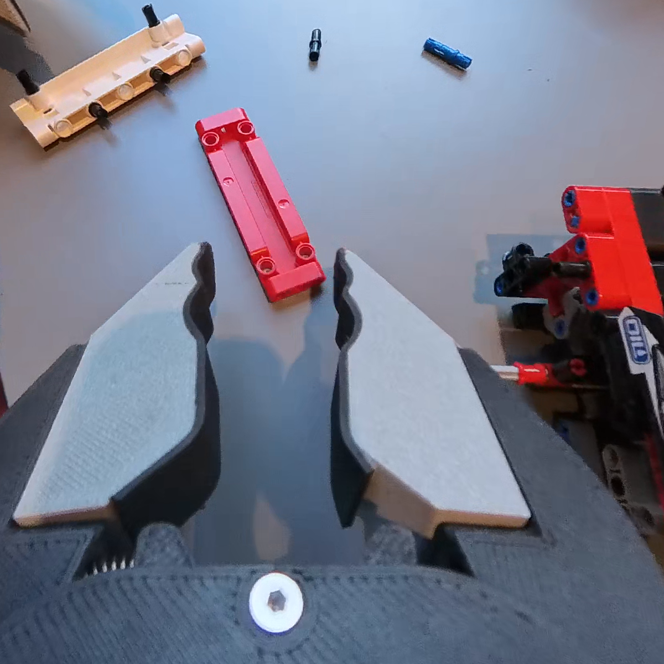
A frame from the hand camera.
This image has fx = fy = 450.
1. how far away is the spot at column 226, row 88 from the camera in this shot
I need it in cm. Number only.
19.6
2. how far away is the spot at column 636, row 201 from the camera in this shot
I need it in cm. Number only.
14.2
3. how far away is the spot at column 142, row 227 from the camera in this shot
I need it in cm. Number only.
17.1
